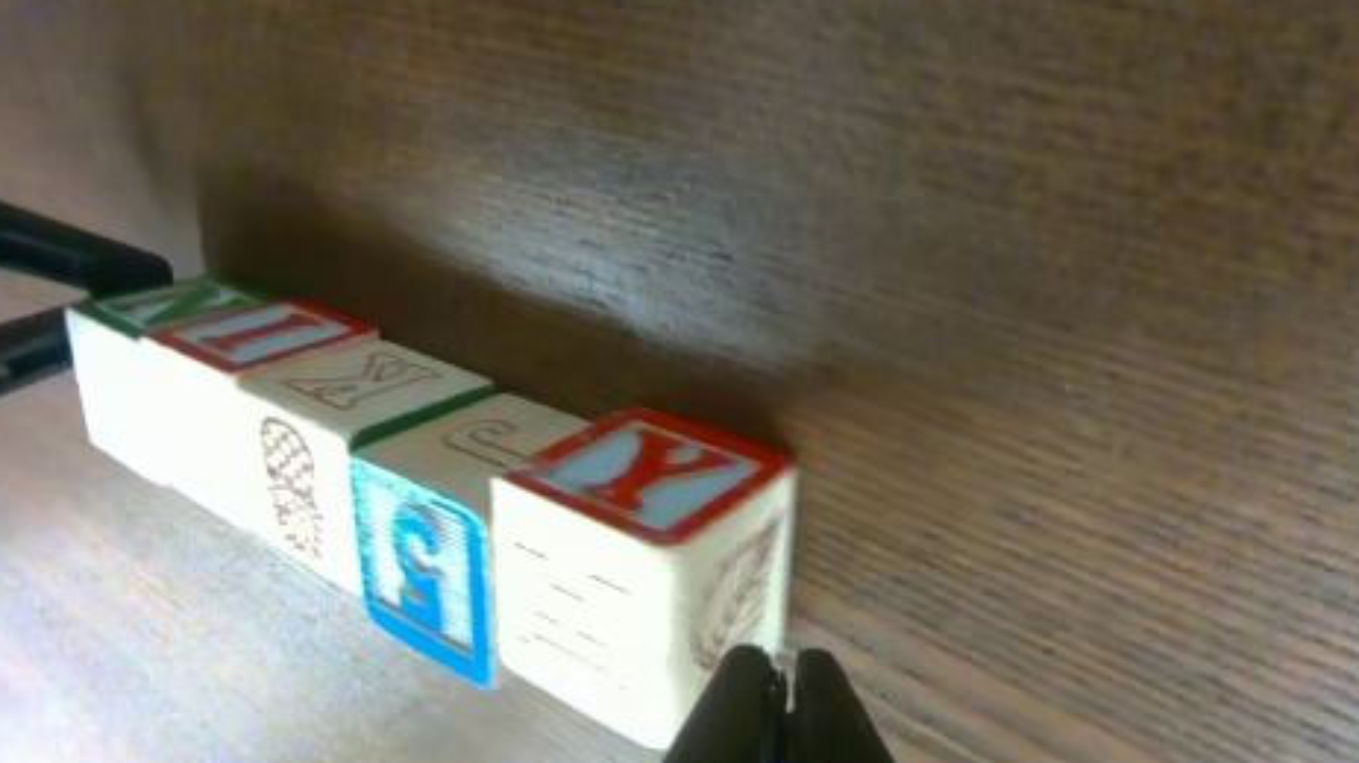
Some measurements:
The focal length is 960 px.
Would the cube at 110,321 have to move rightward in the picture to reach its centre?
Yes.
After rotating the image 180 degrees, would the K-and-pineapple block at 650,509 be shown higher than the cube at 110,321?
Yes.
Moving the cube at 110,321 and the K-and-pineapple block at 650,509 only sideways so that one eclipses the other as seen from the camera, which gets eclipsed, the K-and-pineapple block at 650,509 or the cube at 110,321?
The cube.
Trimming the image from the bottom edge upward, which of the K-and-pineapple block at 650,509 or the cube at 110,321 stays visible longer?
The cube.
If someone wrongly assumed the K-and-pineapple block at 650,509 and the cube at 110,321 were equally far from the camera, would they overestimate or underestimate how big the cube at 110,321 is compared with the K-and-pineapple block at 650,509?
Underestimate.
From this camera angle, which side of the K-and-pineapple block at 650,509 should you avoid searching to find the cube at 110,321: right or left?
Right.
